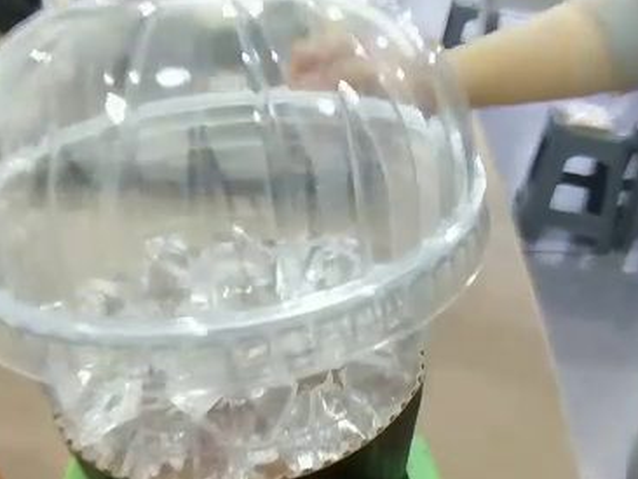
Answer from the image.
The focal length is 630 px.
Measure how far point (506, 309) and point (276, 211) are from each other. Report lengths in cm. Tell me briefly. approx 36.1 cm
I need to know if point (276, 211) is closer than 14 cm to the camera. Yes.
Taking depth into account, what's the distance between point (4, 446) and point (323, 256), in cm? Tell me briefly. My estimate is 30.1 cm.
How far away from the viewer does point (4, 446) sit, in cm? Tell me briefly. Its depth is about 30.0 cm.
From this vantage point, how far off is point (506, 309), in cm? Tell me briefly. 41.1 cm or so.
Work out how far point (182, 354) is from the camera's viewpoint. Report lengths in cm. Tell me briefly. About 7.4 cm from the camera.
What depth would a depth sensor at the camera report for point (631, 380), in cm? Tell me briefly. The camera is 154.6 cm from point (631, 380).
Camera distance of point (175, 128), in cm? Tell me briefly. Roughly 7.8 cm from the viewpoint.
